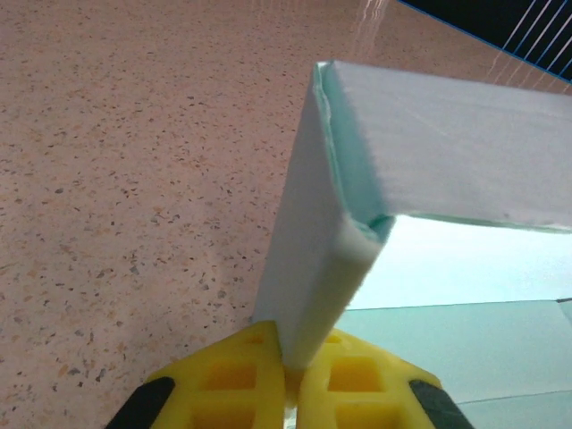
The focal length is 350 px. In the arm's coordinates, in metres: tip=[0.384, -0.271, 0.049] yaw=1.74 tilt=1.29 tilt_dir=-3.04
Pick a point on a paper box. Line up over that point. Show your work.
Paper box: at (427, 196)
Where the gripper would land: (290, 341)
Error right in the image ≈ 0.006 m
Error up in the image ≈ -0.007 m, after correcting for the viewing angle (in raw pixels, the point is above the landing spot)
Image right, in the arm's axes = (cos(yaw), sin(yaw)) = (cos(1.74), sin(1.74)) = (-0.168, 0.986)
Image up, in the arm's axes = (-sin(yaw), cos(yaw)) = (-0.986, -0.168)
Move = error right · image right + error up · image up = 0.006 · (-0.168, 0.986) + (-0.007) · (-0.986, -0.168) = (0.006, 0.007) m
Goal = tip + move = (0.384, -0.271) + (0.006, 0.007) = (0.390, -0.264) m
Distance to move = √(0.006² + 0.007²) = 0.009 m
Lined up before moving (within 0.02 m)? 0.009 < 0.02, so yes
